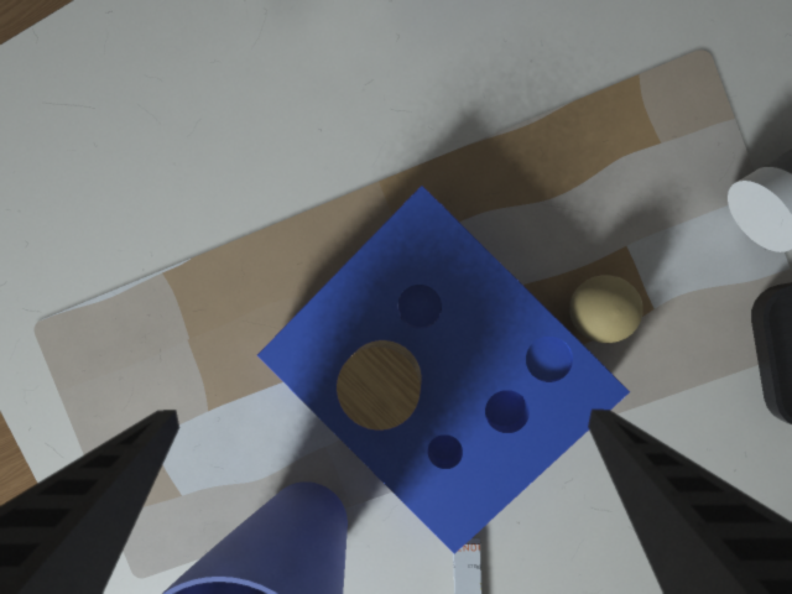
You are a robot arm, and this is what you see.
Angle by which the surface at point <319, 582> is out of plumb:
7 degrees
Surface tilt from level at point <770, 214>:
90 degrees
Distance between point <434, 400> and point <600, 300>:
0.12 m
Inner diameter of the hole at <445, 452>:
0.02 m
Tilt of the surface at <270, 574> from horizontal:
84 degrees
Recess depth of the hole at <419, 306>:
0.01 m
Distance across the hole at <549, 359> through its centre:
0.03 m
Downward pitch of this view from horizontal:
85 degrees
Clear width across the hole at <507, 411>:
0.03 m
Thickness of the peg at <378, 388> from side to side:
0.05 m
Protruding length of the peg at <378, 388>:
0.03 m
